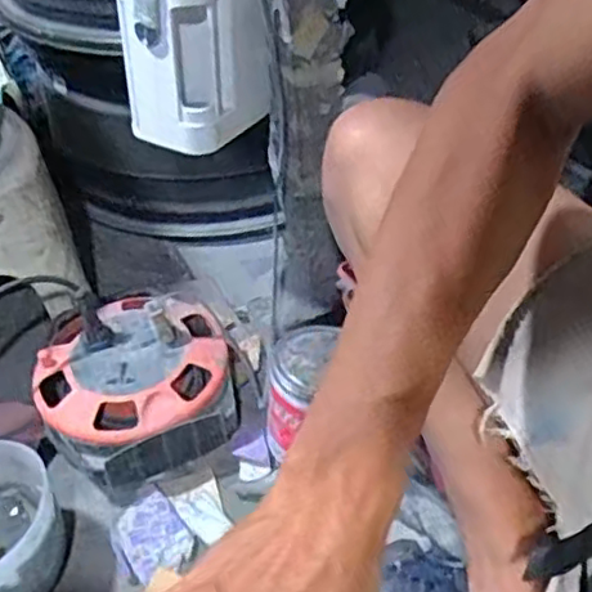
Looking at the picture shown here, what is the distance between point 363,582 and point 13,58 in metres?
0.994

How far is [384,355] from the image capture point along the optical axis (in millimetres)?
368

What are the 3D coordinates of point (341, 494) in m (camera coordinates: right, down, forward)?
(0.020, 0.088, 0.349)

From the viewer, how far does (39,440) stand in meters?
0.828

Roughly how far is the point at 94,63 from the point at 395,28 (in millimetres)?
743

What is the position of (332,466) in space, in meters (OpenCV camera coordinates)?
(0.017, 0.077, 0.357)

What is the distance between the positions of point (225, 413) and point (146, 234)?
37.6cm

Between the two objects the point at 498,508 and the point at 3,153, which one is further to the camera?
the point at 3,153

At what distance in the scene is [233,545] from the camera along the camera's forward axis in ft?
1.157

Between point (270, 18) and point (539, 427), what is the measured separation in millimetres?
410

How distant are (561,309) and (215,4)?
37.7 cm

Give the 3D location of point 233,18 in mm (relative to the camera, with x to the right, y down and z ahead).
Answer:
(-53, -237, 654)

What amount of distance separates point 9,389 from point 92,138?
34.3cm

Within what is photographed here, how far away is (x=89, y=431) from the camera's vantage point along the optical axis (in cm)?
76.2

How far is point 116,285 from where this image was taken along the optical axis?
3.418 feet

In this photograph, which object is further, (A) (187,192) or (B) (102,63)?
(A) (187,192)

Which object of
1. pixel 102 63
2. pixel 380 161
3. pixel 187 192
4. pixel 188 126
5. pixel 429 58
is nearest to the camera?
pixel 380 161

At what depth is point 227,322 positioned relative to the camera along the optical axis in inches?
38.42

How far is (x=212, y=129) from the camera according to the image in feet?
2.333

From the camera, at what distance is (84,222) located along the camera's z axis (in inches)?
43.01

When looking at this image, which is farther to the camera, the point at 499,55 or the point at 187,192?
the point at 187,192

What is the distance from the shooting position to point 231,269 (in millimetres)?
1051

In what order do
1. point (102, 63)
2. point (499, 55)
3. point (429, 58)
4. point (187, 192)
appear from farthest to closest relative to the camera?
point (429, 58) → point (187, 192) → point (102, 63) → point (499, 55)
